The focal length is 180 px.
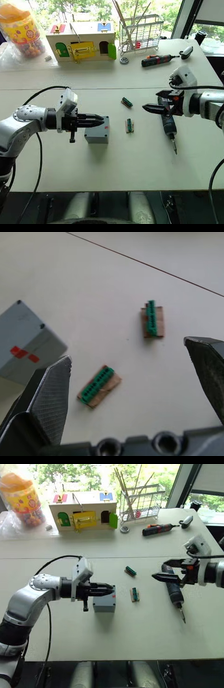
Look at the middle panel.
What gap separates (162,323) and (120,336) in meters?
0.06

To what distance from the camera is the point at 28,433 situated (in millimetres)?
62

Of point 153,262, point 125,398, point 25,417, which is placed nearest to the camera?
point 25,417

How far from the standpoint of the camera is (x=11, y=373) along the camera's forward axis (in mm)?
193

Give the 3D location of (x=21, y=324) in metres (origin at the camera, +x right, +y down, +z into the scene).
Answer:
(-0.099, -0.021, 0.199)

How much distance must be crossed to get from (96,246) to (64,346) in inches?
8.21

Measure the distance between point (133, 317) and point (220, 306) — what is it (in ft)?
0.36

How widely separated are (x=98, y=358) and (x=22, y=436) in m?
0.16

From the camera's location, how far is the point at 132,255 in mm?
298

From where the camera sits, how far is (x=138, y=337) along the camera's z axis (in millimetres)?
224

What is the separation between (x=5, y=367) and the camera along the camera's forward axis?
0.18 metres

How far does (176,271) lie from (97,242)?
0.528 ft

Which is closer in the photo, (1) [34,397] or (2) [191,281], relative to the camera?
(1) [34,397]

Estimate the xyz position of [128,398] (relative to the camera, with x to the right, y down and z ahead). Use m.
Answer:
(0.018, 0.057, 0.193)

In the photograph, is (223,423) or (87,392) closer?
(223,423)

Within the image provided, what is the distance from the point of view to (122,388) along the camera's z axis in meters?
0.20

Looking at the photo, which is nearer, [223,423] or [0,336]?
[223,423]

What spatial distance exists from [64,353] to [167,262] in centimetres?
20.5

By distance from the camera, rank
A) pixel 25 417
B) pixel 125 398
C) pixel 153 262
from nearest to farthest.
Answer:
1. pixel 25 417
2. pixel 125 398
3. pixel 153 262

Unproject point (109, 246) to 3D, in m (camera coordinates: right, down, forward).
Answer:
(-0.004, -0.174, 0.320)

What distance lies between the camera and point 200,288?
0.24 meters

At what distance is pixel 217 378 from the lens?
0.235 feet

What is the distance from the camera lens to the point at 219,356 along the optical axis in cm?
7.0
